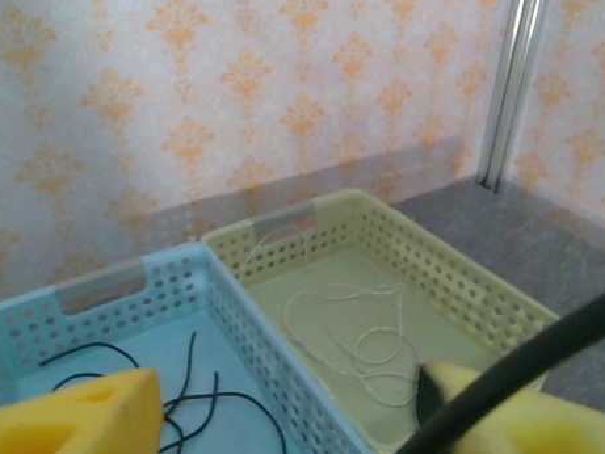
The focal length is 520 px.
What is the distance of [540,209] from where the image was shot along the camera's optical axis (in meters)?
0.793

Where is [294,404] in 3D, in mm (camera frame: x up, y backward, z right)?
(-137, -407, -6)

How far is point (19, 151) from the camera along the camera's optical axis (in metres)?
0.457

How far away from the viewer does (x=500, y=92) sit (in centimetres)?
76.7

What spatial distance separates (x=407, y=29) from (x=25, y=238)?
19.61 inches

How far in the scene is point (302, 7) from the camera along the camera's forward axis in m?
0.543

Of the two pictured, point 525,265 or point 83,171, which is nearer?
point 83,171

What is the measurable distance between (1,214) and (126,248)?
133 millimetres

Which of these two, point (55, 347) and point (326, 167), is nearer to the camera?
point (55, 347)

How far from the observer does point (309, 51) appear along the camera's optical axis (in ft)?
1.885

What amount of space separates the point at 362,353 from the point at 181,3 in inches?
14.84

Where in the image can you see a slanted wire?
[549,354]

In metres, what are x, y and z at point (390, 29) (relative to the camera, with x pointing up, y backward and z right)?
(0.240, -0.621, 0.107)

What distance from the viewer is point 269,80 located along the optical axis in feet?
1.850

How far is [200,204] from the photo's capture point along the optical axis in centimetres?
59.1

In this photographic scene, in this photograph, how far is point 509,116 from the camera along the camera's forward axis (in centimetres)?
77.1

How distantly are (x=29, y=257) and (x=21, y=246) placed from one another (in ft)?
0.053

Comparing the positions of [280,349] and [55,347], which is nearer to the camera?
[280,349]
